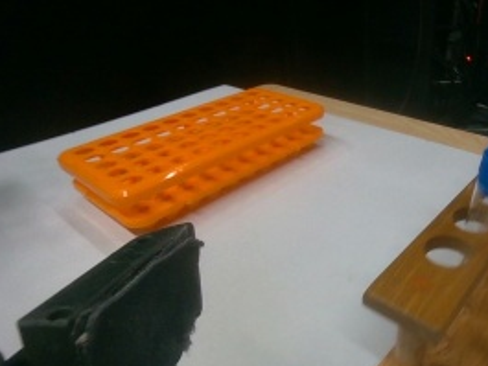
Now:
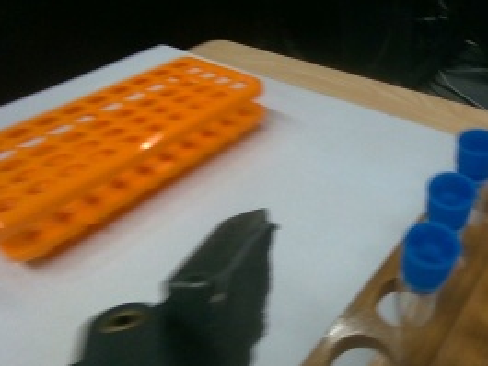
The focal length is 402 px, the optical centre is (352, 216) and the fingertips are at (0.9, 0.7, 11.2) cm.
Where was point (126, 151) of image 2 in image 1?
[219, 149]
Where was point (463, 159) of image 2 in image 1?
out of view
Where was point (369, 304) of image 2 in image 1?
[447, 220]
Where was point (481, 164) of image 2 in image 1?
out of view
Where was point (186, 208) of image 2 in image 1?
[261, 200]
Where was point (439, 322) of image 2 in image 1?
out of view
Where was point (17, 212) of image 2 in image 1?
[139, 185]
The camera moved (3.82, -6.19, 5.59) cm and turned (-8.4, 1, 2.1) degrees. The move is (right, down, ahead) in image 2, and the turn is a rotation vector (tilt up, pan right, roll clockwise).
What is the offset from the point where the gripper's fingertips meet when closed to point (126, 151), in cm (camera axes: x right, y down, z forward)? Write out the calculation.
In image 1: (219, 149)
Lens distortion: small
Corrected for the turn = (219, 149) rotated by (8.4, -1, -2.1) degrees = (203, 91)
Shift in x = 203 - 126 = 77 px
Pixels from centre = 203 - 352 = -149 px
Depth = (focal length * move right - pixels from centre * move ahead) / shift = (402 * 3.82 - (-149) * 5.59) / 77 = (1535.64 - (-832.91)) / 77 = 2368.55 / 77 = 30.8 cm
Right of the camera ≈ -17.5 cm
Down from the camera ≈ -5.0 cm
From the fingertips = (right, down, depth) - fingertips = (-17.5, -5.0, 30.8) - (0.9, 0.7, 11.2) = (-18.4, -5.7, 19.6) cm
If I closed now, would that point be between the fingertips? no
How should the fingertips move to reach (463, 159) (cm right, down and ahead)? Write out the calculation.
In image 1: out of view, so can't triangulate
Depth ≈ 15.1 cm
Right of the camera = (x - centre x) * depth / focal length = (463 - 352) * 15.1 / 402 = 4.2 cm
Down from the camera = (y - centre y) * depth / focal length = (159 - 216) * 15.1 / 402 = -2.1 cm
From the fingertips = (right, down, depth) - fingertips = (4.2, -2.1, 15.1) - (0.9, 0.7, 11.2) = (3.3, -2.8, 3.9) cm
If I closed now, would that point be between the fingertips? no
